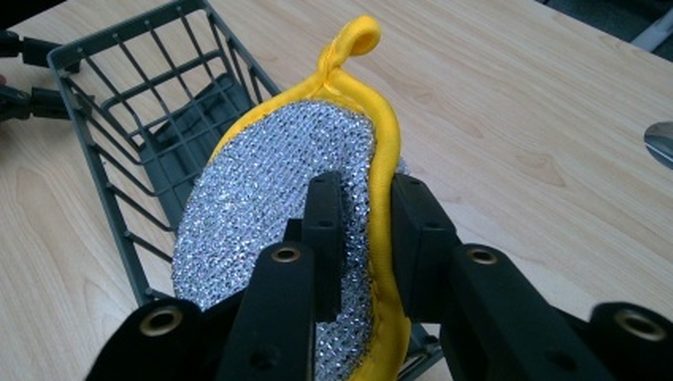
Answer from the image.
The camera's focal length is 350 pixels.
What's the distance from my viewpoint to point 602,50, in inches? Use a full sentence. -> Seen from the camera, point 602,50 lies at a depth of 12.1 inches.
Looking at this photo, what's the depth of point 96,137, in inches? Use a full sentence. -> The camera sees point 96,137 at a depth of 11.4 inches.
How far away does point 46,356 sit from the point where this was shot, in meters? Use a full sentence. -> The distance between the lens and point 46,356 is 0.210 meters.
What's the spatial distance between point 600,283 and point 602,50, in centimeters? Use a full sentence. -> Between point 600,283 and point 602,50, the distance is 22.0 centimeters.
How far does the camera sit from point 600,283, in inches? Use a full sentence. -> The z-distance from the camera to point 600,283 is 8.4 inches.
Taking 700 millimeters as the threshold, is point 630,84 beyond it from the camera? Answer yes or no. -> No
